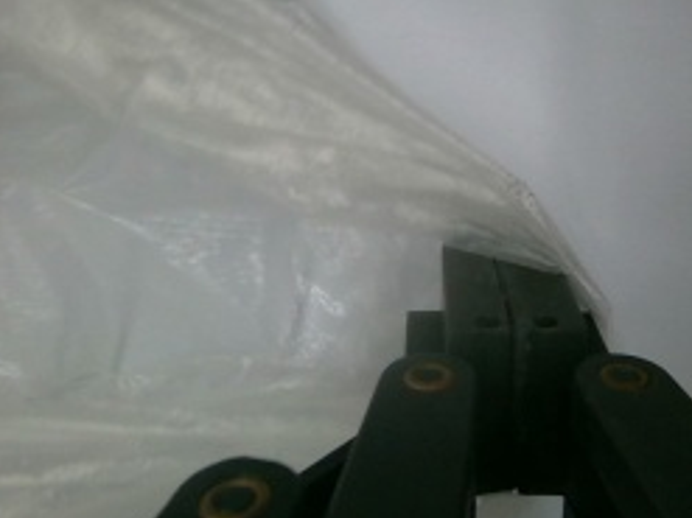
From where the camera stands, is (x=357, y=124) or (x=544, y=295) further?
(x=357, y=124)

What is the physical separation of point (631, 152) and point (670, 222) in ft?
0.066

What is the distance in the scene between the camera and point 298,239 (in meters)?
0.135

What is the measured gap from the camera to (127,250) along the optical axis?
0.450 feet

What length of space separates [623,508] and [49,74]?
0.477 feet

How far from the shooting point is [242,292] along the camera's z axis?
5.37 inches

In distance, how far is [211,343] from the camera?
0.453ft

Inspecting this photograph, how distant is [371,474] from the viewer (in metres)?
0.058

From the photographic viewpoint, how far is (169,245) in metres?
0.137

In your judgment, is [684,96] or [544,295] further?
[684,96]

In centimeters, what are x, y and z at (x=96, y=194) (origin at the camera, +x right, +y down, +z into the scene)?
(-5.4, -1.4, 14.1)

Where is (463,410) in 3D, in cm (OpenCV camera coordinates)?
(1.3, 1.7, 6.6)

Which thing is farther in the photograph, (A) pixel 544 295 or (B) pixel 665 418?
(A) pixel 544 295

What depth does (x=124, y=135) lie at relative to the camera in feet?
0.467

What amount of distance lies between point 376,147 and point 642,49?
76mm

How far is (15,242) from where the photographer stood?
0.463 ft
